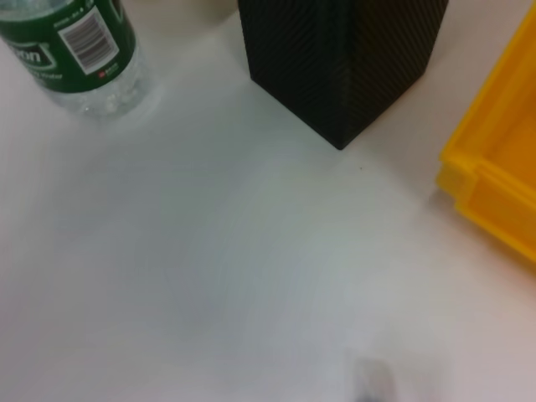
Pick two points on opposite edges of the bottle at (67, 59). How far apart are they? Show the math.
Real size ≈ 6.3 cm
Edge pixels: (19, 59), (143, 59)
Apparent size = 143 - 19 = 124 px
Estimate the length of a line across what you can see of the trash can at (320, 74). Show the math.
Real size ≈ 9.4 cm
Edge pixels: (250, 74), (422, 74)
Apparent size = 422 - 250 = 172 px
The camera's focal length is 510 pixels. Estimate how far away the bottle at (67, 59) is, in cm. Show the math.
Distance from the camera = focal length · real size / apparent size = 510 · 6.3 / 124 = 25.9 cm
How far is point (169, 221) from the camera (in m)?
0.262
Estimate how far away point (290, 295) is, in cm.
24.3
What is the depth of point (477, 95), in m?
0.184
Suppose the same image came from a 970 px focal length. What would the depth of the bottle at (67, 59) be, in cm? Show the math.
Distance from the camera = focal length · real size / apparent size = 970 · 6.3 / 124 = 49.3 cm
